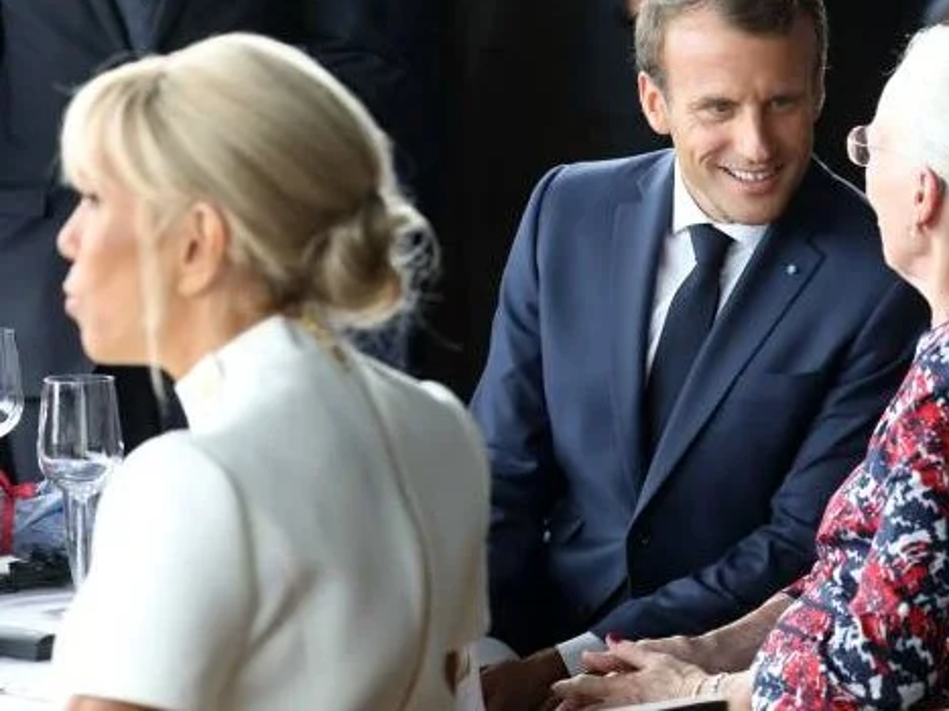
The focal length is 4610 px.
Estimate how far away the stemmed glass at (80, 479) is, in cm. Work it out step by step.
Edge pixels: (51, 376), (78, 587)
Real size: about 23.3 cm
Apparent size = sqrt((78 - 51)^2 + (587 - 376)^2) = 213 px
Distance = focal length * real size / apparent size = 4610 * 23.3 / 213 = 504.3 cm
